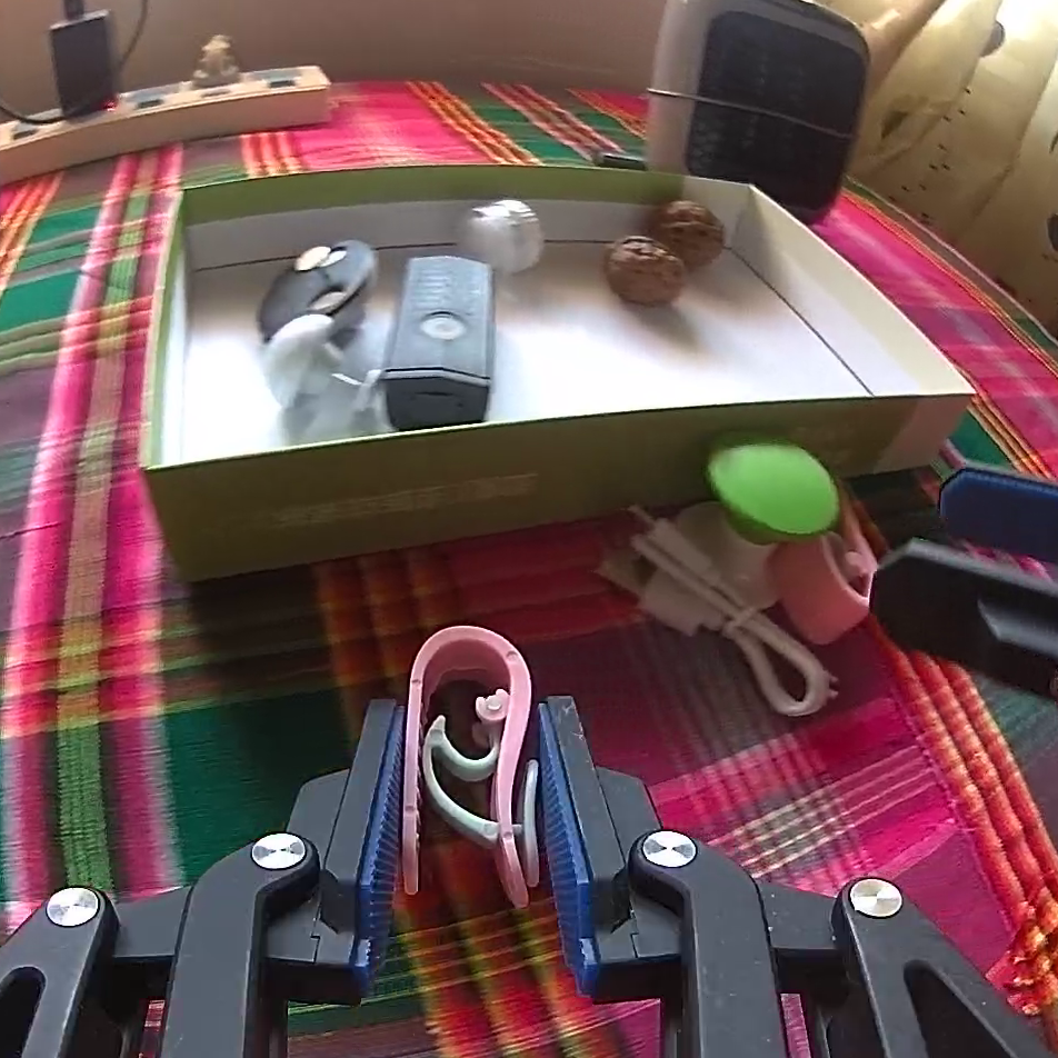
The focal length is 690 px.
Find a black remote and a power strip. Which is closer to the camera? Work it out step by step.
Black remote: at (440, 342), depth ≈ 16.8 cm
Power strip: at (267, 97), depth ≈ 32.9 cm
Compare the depths: 16.8 < 32.9
Closer to the camera: black remote
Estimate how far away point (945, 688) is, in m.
0.145
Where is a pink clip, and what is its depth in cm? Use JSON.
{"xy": [822, 578], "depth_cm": 13.9}
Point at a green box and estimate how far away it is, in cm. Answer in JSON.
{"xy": [730, 362], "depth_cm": 21.8}
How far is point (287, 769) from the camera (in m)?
0.121
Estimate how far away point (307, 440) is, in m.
0.172
